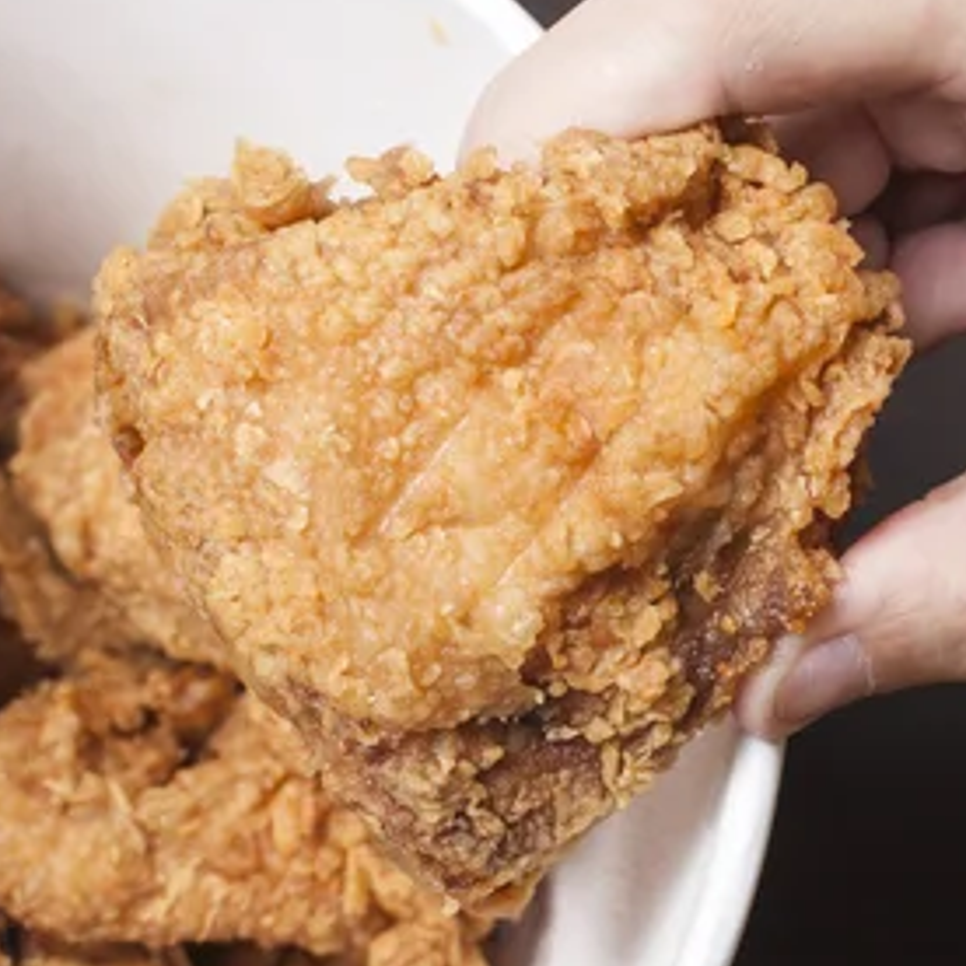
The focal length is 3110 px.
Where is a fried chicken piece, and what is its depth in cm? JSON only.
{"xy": [502, 460], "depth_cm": 43.3}
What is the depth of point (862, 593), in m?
0.466
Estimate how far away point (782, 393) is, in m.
0.451
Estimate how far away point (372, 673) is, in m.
0.432
